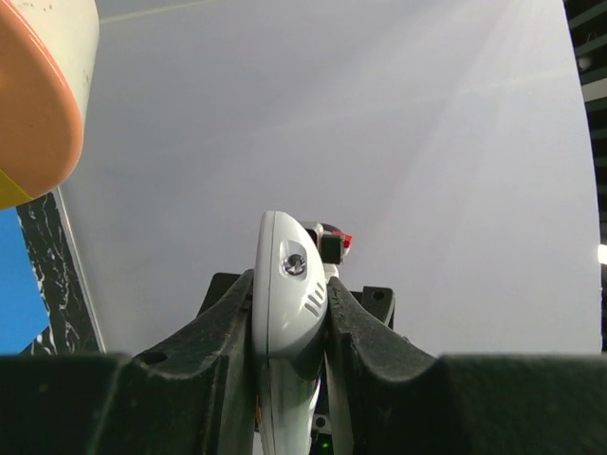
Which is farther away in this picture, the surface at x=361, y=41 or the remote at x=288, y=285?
I think the surface at x=361, y=41.
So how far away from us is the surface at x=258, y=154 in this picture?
Approximately 0.760 metres.
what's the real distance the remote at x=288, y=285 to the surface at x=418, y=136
It comes to 0.714 metres.
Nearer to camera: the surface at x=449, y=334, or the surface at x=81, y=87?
Going with the surface at x=81, y=87.
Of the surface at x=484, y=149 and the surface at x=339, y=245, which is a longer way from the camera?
the surface at x=484, y=149
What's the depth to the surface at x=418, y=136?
0.760 metres, roughly.
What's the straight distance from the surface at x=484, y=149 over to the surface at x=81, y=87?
It's about 0.682 metres.
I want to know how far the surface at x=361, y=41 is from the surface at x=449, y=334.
About 0.578 metres, straight-line.
